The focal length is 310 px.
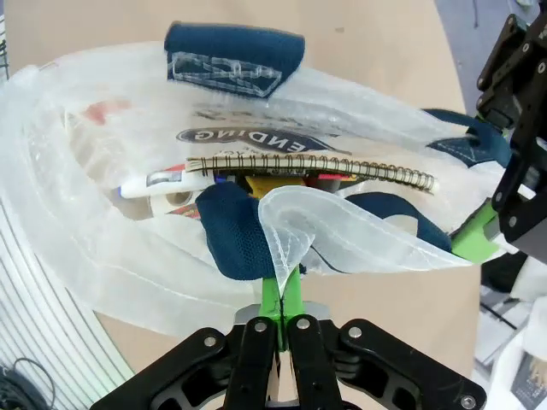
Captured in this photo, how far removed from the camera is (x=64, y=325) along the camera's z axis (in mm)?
441

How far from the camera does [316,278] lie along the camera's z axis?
39.4 cm

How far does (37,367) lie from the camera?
1.431 ft

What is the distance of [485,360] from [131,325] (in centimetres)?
120.7

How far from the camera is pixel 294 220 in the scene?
141 mm

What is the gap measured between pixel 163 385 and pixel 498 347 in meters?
1.369

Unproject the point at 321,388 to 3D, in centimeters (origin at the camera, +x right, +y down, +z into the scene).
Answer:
(1.2, 4.6, 7.1)

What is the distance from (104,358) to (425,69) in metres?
0.721

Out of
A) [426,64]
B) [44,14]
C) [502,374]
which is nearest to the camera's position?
[44,14]

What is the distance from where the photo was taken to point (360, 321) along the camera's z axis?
0.098 meters

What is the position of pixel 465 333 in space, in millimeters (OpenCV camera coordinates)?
(386, 248, 508)

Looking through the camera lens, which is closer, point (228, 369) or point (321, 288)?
point (228, 369)

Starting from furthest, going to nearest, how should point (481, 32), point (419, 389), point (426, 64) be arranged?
1. point (481, 32)
2. point (426, 64)
3. point (419, 389)

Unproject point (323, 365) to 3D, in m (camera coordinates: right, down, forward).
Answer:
(0.014, 0.044, 0.080)

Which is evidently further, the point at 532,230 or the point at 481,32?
the point at 481,32

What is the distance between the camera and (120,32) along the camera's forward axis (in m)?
0.282

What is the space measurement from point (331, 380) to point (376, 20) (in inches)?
17.15

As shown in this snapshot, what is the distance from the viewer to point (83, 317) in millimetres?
445

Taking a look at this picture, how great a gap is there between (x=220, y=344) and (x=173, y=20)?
34.5cm

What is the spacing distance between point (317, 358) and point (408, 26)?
0.462 m

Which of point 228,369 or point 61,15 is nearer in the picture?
point 228,369

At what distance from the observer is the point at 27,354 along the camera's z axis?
0.427m

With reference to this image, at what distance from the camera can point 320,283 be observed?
0.397 m
